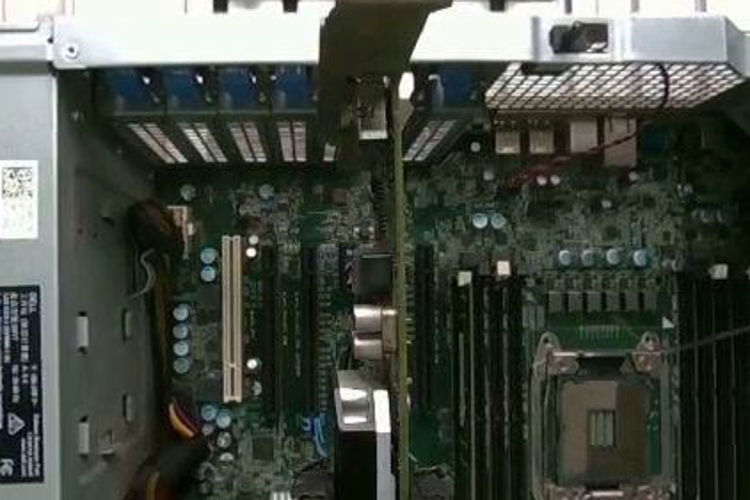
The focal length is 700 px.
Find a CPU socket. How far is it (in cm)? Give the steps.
Location: (601, 403)
Edge pixels: (530, 428), (668, 425)
Apparent span = √((668 - 530)² + (428 - 425)²) = 138 px
Real span ≈ 7.6 cm
Depth = focal length · real span / apparent span = 700 · 7.6 / 138 = 38.6 cm
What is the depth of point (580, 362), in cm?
37.5
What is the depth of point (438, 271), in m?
0.375
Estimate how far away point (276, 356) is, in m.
0.370
